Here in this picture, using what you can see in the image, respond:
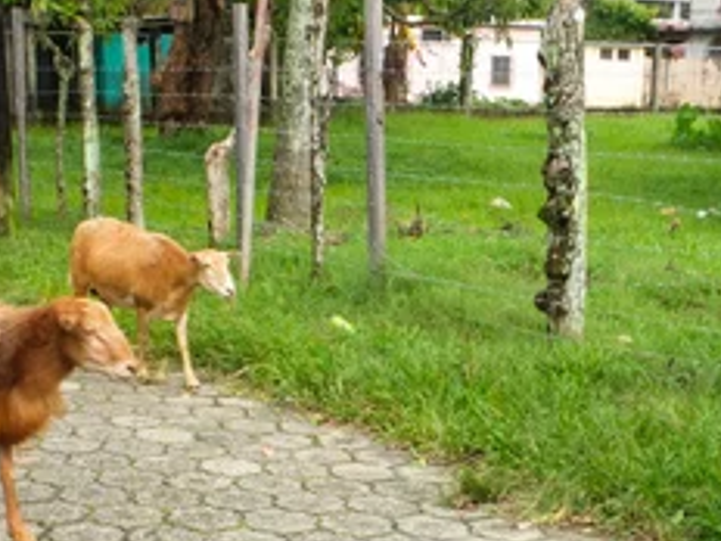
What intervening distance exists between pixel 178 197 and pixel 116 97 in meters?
14.5

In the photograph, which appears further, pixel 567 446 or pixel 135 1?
pixel 135 1

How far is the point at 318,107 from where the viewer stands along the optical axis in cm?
875

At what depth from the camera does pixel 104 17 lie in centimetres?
992

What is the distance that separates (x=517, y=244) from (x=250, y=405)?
475cm

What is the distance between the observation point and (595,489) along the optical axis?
15.6 feet

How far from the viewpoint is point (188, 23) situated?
2232cm

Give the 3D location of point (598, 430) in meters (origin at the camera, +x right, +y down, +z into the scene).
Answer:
(0.99, 0.67, 5.16)

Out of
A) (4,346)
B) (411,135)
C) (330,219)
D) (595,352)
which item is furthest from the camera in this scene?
(411,135)

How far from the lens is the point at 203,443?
18.8 ft

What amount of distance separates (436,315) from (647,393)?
1967mm

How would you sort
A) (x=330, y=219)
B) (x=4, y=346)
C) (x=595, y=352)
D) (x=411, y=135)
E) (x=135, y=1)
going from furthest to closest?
1. (x=411, y=135)
2. (x=330, y=219)
3. (x=135, y=1)
4. (x=595, y=352)
5. (x=4, y=346)

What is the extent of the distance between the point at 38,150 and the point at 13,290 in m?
10.2

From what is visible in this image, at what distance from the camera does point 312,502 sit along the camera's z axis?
4.96m

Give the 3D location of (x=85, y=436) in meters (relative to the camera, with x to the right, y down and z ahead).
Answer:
(-1.23, 0.75, 5.81)

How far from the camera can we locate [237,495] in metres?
5.04

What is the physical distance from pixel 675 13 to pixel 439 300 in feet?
170

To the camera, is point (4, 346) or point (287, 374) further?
point (287, 374)

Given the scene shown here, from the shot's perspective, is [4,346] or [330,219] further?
[330,219]

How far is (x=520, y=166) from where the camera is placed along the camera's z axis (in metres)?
18.4

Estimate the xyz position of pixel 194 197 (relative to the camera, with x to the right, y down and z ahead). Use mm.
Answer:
(-1756, -776, 13762)

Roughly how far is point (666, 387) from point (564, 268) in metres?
0.98

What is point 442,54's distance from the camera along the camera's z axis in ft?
131
